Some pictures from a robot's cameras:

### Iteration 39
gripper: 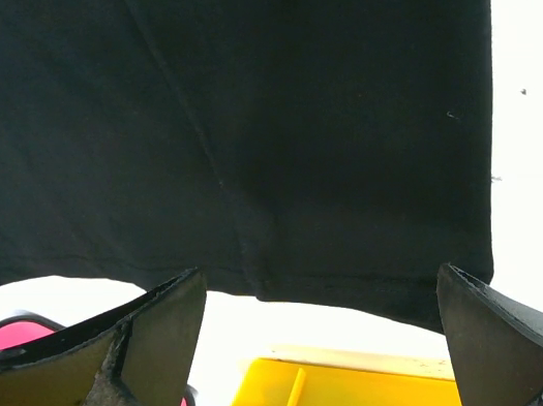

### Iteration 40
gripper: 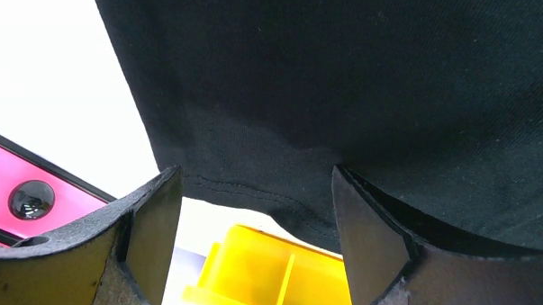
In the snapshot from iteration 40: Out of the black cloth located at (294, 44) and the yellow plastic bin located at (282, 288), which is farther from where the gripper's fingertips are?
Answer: The yellow plastic bin
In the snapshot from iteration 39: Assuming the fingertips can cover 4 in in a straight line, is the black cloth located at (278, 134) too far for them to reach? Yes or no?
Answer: No
